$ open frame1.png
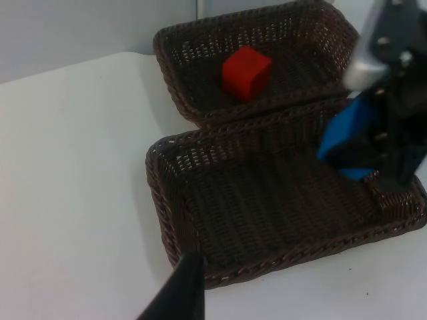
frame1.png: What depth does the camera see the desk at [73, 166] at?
54.9 cm.

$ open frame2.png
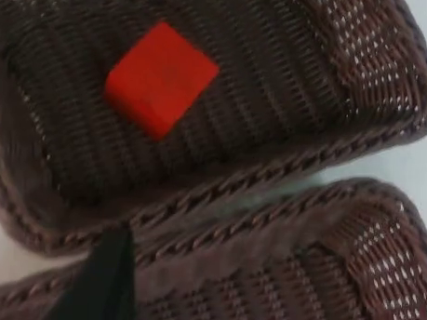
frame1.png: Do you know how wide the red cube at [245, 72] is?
7.1 cm.

